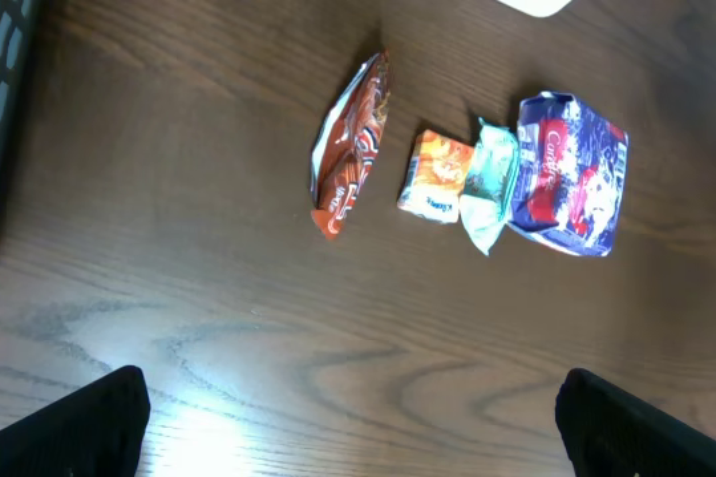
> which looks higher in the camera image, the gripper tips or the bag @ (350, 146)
the bag @ (350, 146)
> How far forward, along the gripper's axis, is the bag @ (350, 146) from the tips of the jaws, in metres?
0.30 m
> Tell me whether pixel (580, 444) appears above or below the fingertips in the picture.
below
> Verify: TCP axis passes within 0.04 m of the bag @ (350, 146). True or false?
true
